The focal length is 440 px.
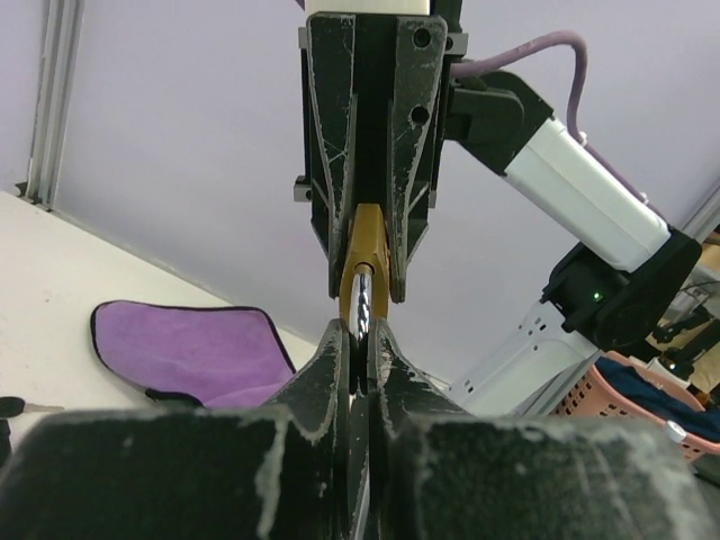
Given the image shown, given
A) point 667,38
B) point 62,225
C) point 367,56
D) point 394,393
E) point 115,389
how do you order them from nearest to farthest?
point 394,393 → point 367,56 → point 115,389 → point 667,38 → point 62,225

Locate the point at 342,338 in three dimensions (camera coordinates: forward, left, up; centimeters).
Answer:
(12.2, 0.7, -1.9)

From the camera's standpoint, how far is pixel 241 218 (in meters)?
0.79

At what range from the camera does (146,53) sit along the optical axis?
699mm

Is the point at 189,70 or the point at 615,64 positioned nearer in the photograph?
the point at 615,64

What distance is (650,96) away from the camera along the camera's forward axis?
2.042 ft

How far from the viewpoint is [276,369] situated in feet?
2.22

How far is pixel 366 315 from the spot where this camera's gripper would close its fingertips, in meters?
0.01

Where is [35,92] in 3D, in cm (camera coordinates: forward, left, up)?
(72.9, 55.7, 29.7)

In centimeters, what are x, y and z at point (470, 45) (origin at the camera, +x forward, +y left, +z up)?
(62.9, -15.0, 32.3)

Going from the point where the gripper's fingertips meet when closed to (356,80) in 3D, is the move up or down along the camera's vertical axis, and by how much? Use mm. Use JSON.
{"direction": "up", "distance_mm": 106}

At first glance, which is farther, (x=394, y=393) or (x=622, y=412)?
(x=622, y=412)

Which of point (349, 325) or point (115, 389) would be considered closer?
point (349, 325)

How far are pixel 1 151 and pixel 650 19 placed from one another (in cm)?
101.1

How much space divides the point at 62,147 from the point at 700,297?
4.603 feet

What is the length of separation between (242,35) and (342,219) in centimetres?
61.9

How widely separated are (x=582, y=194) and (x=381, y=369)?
12.18 inches

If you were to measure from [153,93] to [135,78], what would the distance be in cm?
3.7

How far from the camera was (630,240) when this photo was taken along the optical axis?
37.2 cm

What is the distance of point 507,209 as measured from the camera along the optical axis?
717mm

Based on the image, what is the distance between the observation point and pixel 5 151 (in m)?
0.73

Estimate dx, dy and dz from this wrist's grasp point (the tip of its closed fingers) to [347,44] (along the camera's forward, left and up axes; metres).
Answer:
(0.039, 0.006, 0.116)

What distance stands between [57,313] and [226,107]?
397 mm

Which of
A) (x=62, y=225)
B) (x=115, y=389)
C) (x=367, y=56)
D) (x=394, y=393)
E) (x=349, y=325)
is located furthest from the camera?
(x=62, y=225)

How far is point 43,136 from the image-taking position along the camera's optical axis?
0.77m

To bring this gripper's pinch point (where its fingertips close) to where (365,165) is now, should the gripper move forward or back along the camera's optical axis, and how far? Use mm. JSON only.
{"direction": "forward", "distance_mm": 72}

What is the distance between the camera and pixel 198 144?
747mm
